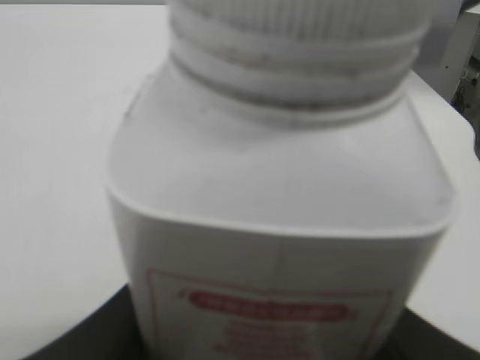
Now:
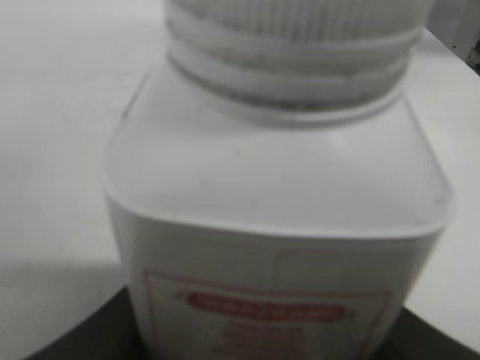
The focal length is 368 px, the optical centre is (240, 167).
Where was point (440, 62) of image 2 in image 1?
[425, 103]
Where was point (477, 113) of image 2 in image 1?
[460, 153]
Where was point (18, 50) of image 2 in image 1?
[35, 111]
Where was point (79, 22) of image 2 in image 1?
[89, 80]
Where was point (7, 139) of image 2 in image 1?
[30, 201]
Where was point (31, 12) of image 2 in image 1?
[44, 71]
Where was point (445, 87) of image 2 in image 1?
[430, 128]
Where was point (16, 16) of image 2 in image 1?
[31, 75]
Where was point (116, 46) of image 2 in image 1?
[125, 101]
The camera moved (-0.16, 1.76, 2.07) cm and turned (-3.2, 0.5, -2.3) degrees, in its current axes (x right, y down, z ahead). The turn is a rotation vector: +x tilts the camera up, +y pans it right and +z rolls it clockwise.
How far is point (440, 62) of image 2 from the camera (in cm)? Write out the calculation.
In image 1: (425, 103)
Lens distortion: small
With the camera's turn undone = (425, 103) rotated by (3.2, -0.5, 2.3) degrees = (426, 89)
Disparity in y = 89 − 62 = 27 px
Pixels from centre = 89 − 167 = -78 px
Depth = (focal length × move down − pixels from centre × move ahead) ÷ disparity = (368 × 1.76 − (-78) × 2.07) ÷ 27 = (647.68 − (-161.46)) ÷ 27 = 809.14 ÷ 27 = 30.0 cm
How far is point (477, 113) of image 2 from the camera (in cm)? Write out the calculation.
In image 1: (460, 153)
Lens distortion: small
With the camera's turn undone = (460, 153) rotated by (3.2, -0.5, 2.3) degrees = (457, 141)
Disparity in y = 141 − 113 = 28 px
Pixels from centre = 141 − 167 = -26 px
Depth = (focal length × move down − pixels from centre × move ahead) ÷ disparity = (368 × 1.76 − (-26) × 2.07) ÷ 28 = (647.68 − (-53.82)) ÷ 28 = 701.5 ÷ 28 = 25.1 cm
